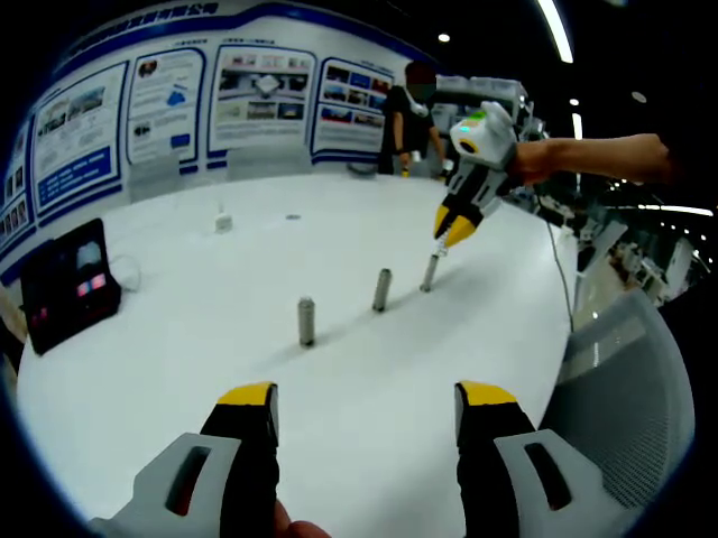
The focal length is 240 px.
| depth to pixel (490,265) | 46.5 cm |
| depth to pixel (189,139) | 130.6 cm |
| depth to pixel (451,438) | 15.8 cm |
